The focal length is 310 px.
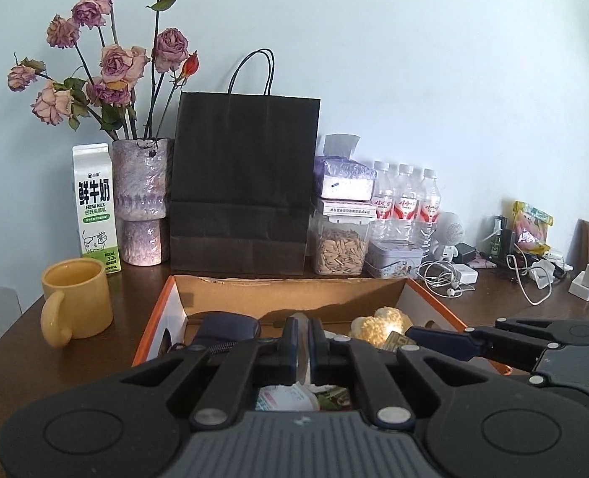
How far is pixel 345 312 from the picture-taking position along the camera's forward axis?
43.4 cm

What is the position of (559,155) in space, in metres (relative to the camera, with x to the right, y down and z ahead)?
(0.882, -0.292, 0.742)

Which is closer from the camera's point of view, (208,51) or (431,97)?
(208,51)

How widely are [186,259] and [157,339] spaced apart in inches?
12.34

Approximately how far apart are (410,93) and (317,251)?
0.430 metres

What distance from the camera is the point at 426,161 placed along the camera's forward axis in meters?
0.691

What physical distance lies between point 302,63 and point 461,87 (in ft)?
1.345

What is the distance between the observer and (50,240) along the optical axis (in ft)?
2.024

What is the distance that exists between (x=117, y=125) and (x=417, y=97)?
64.2 centimetres

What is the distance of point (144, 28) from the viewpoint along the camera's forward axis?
0.513 m

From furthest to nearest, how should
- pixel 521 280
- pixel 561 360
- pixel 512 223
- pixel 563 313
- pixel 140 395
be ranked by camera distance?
1. pixel 512 223
2. pixel 521 280
3. pixel 563 313
4. pixel 561 360
5. pixel 140 395

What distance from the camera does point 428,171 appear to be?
669 mm

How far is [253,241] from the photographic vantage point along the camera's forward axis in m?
0.576

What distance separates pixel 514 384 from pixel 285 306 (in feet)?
1.202

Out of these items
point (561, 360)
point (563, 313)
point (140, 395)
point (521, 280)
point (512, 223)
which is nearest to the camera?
point (140, 395)

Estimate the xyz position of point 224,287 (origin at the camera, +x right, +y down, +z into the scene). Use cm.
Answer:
(-9.0, 6.2, 39.3)

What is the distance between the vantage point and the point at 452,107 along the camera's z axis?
660 millimetres

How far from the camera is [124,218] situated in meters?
0.521

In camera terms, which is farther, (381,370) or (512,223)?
(512,223)

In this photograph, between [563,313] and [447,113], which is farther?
[447,113]

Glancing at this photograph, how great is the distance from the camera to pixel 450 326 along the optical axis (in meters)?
0.326

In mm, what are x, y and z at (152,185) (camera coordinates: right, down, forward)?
(-256, -97, 520)

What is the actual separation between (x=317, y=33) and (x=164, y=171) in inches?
17.06
